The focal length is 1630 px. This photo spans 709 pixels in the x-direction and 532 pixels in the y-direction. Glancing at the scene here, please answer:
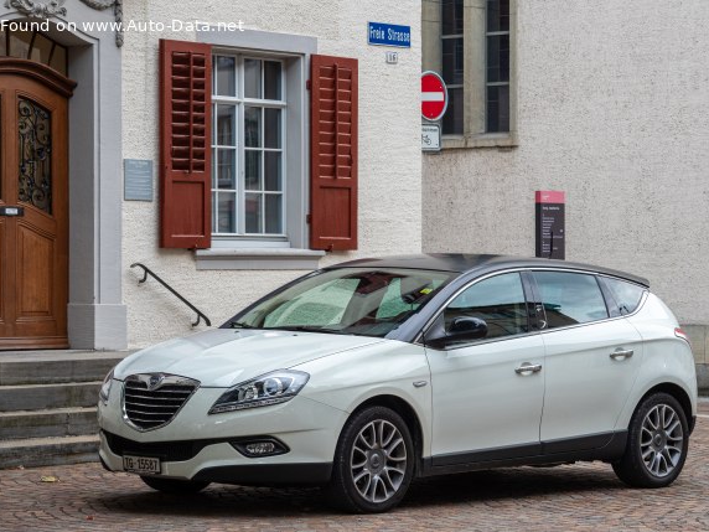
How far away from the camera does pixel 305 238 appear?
53.1 ft

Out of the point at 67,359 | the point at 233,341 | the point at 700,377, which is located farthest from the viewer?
the point at 700,377

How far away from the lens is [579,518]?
968 centimetres

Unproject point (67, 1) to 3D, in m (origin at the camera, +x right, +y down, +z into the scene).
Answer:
(-2.54, -2.34, 14.39)

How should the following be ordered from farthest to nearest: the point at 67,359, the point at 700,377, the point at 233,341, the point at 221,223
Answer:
the point at 700,377 → the point at 221,223 → the point at 67,359 → the point at 233,341

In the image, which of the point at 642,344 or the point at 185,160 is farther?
the point at 185,160

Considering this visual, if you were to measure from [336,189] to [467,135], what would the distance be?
27.2 feet

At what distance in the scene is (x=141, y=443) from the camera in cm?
953

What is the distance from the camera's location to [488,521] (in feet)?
31.1

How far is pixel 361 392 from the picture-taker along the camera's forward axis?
9.45m

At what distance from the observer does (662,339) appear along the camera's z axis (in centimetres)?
1150

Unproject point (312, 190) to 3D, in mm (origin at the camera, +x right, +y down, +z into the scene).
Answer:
(-411, -748, 16108)

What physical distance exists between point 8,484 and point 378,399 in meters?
2.99

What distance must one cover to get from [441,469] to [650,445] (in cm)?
199

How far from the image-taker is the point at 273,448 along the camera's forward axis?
925cm

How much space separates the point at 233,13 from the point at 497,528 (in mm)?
7734

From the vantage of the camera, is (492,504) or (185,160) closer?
(492,504)

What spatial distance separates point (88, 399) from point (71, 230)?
228 centimetres

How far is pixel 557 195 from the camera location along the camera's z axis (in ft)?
64.4

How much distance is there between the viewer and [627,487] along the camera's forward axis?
11406mm

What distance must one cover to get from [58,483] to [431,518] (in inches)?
121

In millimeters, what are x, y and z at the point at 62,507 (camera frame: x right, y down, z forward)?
(-1785, 1478, 9946)

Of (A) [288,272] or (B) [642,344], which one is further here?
(A) [288,272]
